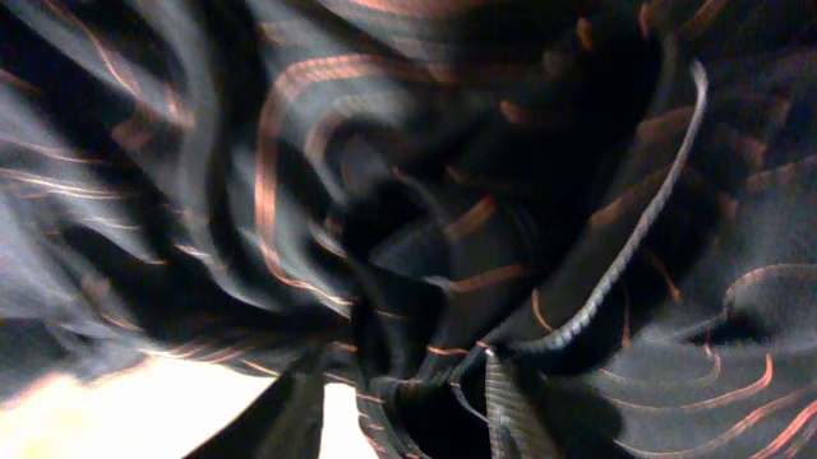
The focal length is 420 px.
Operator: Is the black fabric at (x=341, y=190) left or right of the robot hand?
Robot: left
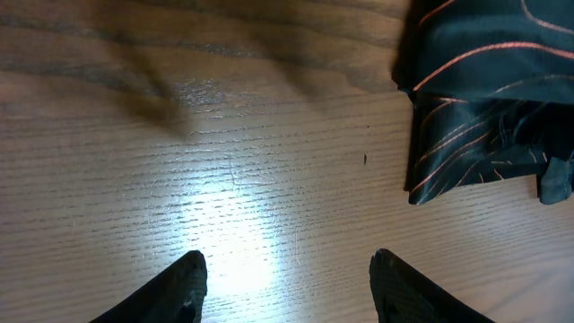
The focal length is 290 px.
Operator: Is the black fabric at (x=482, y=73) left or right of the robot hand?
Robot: right
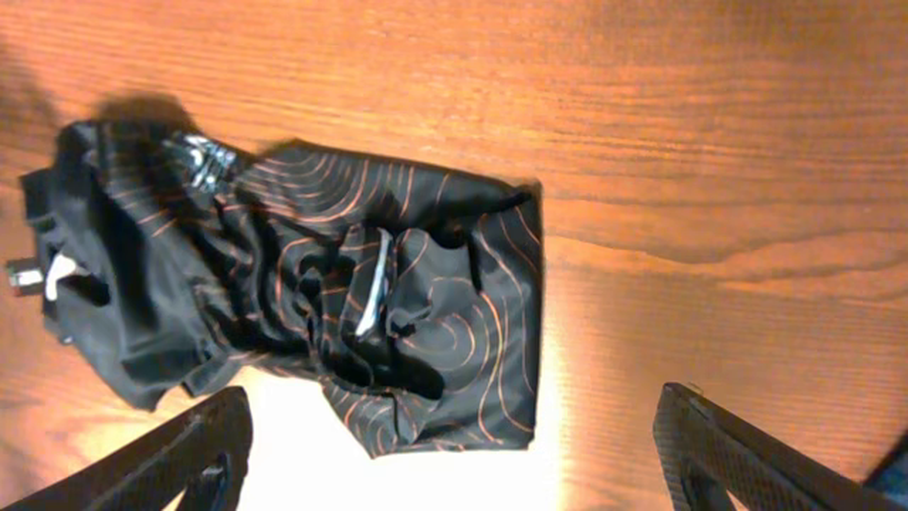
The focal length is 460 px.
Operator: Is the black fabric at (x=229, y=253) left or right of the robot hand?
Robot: left
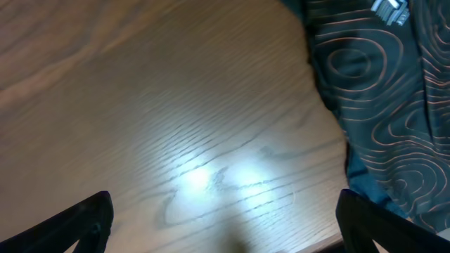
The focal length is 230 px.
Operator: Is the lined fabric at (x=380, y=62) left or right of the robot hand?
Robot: right
